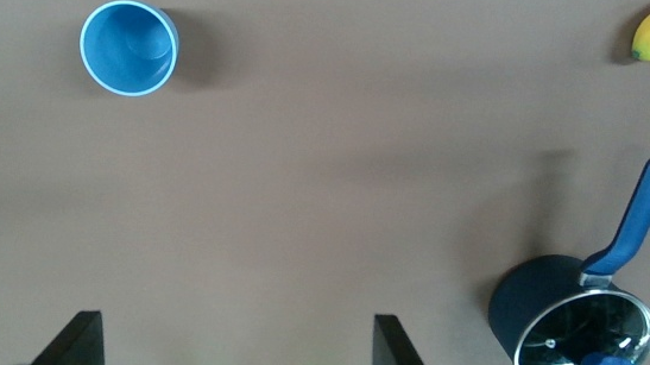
Q: Robot, how far are your fingertips from the blue cup at (128,37) in inches?
A: 15.2 inches
